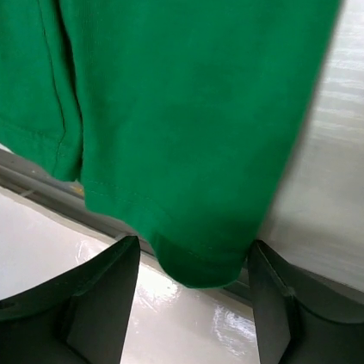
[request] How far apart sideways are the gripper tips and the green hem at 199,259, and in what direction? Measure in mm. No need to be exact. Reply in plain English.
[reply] Roughly 3 mm to the right.
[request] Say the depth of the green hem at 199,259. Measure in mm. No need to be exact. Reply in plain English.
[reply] Looks like 150 mm.
